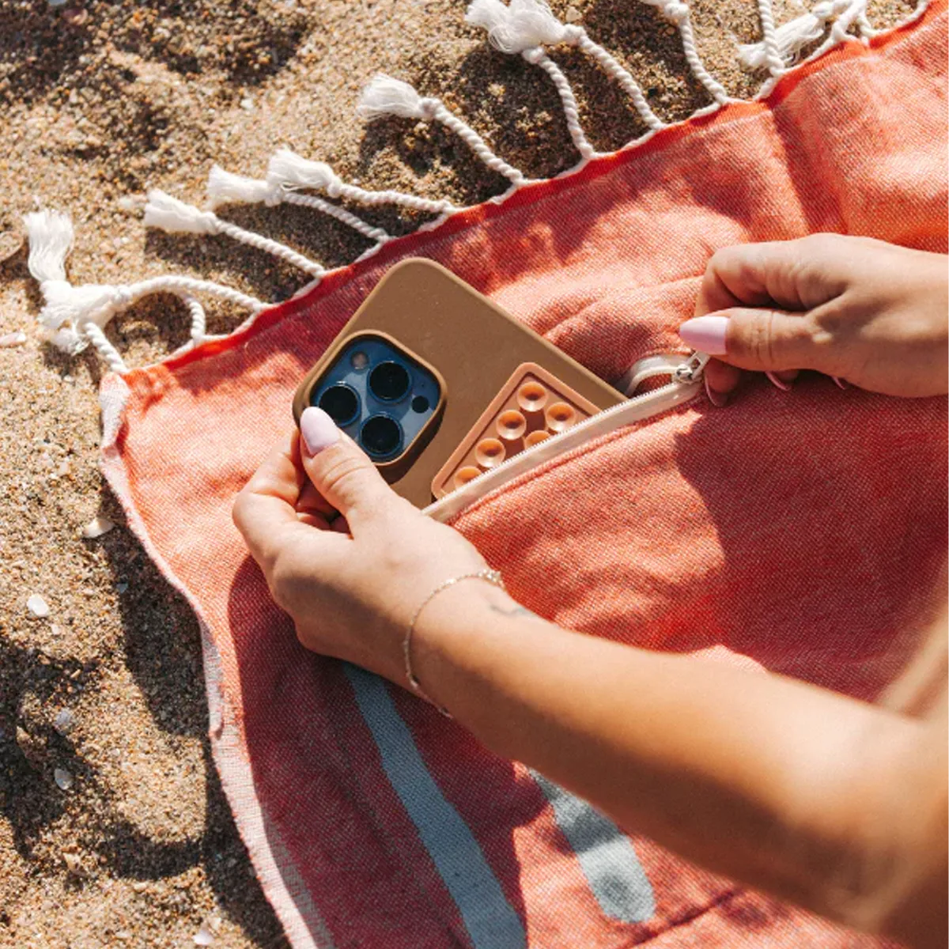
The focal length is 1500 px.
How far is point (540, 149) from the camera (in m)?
0.618
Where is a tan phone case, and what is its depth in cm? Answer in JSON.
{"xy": [452, 357], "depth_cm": 58.1}
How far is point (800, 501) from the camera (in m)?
0.565
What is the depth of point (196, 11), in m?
0.645
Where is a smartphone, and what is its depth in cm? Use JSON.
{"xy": [438, 380], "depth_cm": 57.7}
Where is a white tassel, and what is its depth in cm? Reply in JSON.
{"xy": [337, 188], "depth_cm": 60.8}
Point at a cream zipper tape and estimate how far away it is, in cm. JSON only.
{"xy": [579, 436], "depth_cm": 56.5}
